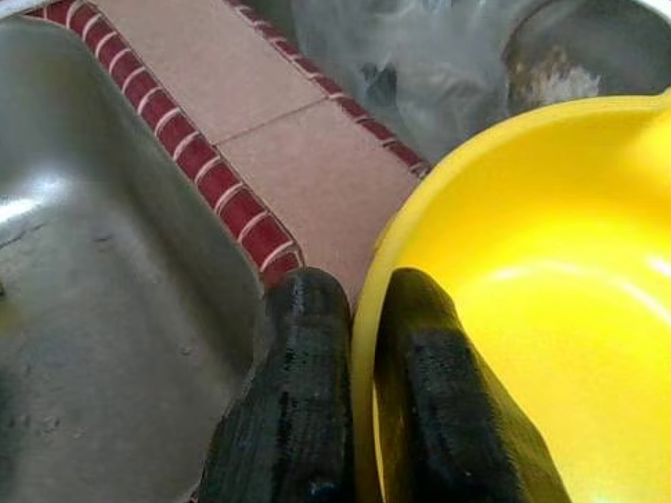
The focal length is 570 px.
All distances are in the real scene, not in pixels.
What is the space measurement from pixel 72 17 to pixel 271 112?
14.6 cm

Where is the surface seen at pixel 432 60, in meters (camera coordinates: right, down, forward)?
(0.079, -0.157, 0.459)

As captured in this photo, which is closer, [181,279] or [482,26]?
[181,279]

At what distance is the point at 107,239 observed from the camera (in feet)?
1.30

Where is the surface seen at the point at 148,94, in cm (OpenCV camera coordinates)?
(-9.2, -7.7, 27.1)

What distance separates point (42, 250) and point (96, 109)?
0.424 ft

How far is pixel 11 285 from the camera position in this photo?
38.0cm

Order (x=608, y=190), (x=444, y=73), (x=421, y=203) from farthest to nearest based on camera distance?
1. (x=444, y=73)
2. (x=608, y=190)
3. (x=421, y=203)

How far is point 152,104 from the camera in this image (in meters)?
0.27

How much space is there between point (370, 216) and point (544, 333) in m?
0.10

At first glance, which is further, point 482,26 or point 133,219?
point 482,26

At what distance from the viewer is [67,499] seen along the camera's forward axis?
0.30m

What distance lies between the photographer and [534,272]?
0.14 meters

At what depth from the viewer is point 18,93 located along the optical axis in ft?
1.12

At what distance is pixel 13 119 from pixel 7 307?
127mm

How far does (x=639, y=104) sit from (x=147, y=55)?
24.5cm

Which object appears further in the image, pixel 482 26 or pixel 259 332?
pixel 482 26

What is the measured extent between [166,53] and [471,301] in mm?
225

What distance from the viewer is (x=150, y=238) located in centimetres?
37.0

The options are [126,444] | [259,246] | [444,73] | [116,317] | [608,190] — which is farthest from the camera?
[444,73]

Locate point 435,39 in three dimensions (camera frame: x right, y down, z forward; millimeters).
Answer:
(82, -175, 463)

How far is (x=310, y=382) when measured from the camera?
67mm

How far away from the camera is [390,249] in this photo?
3.44 inches
